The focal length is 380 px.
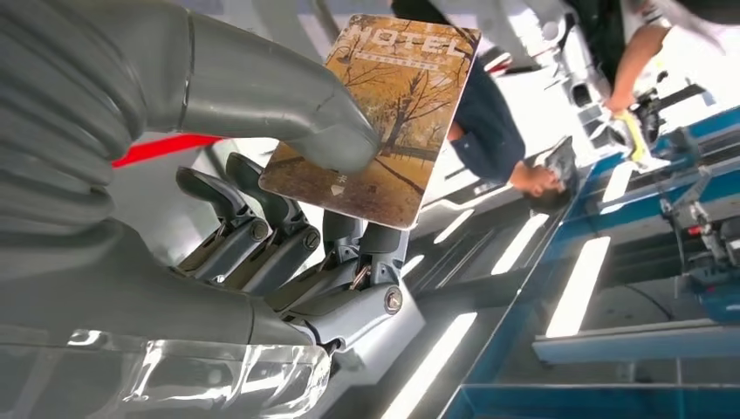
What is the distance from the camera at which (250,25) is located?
135.9 centimetres

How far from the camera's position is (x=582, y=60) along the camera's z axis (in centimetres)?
140.1

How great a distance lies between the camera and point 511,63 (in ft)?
9.191

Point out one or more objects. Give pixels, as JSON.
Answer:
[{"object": "card", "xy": [385, 122]}]

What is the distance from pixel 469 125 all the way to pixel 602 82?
0.608m

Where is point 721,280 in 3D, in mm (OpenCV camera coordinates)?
(1435, 269, 1515)

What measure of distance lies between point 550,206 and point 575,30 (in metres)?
0.948

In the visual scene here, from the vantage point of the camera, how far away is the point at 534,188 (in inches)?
78.30

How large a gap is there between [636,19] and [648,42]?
0.197 meters

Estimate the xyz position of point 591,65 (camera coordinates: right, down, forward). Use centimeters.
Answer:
(84.7, -57.0, 141.8)

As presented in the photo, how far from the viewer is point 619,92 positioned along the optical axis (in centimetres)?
133.7

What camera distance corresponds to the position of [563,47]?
4.635 feet

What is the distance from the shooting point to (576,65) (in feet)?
4.655

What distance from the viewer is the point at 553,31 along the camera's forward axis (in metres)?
1.397
